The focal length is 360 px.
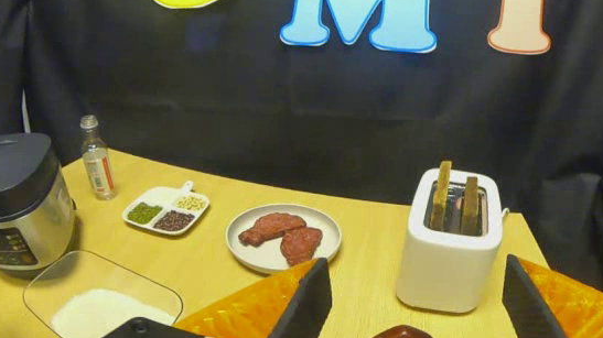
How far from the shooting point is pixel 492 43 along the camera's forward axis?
0.645 metres

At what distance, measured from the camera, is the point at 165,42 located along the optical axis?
809 millimetres

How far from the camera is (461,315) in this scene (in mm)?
413

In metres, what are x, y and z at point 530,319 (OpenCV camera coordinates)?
(0.071, 0.063, 0.093)

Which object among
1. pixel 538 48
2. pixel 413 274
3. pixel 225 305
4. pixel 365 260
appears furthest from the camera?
pixel 538 48

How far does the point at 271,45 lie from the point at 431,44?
0.358 meters

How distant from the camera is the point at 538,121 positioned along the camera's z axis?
0.692m

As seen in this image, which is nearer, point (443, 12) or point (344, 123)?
point (443, 12)

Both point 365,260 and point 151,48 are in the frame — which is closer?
point 365,260

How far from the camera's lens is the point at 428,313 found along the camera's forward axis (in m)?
0.429

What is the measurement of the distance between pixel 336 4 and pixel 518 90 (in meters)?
0.471

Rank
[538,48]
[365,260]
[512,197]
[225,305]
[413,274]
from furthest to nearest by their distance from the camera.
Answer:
[512,197] → [538,48] → [365,260] → [413,274] → [225,305]

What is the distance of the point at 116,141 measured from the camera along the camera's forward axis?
0.974 meters

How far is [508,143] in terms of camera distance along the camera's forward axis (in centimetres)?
72.6

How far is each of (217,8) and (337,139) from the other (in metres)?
0.457

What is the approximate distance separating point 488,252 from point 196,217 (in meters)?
0.524

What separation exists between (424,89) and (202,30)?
0.555 meters

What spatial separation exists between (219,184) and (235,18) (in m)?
0.431

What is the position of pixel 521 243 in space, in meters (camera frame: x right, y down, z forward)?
(0.379, 0.169, 0.537)

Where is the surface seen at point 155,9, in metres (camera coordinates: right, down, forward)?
(-0.414, -0.427, 0.778)

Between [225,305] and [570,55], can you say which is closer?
[225,305]

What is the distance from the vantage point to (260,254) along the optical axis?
1.900ft

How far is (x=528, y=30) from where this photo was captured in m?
0.610
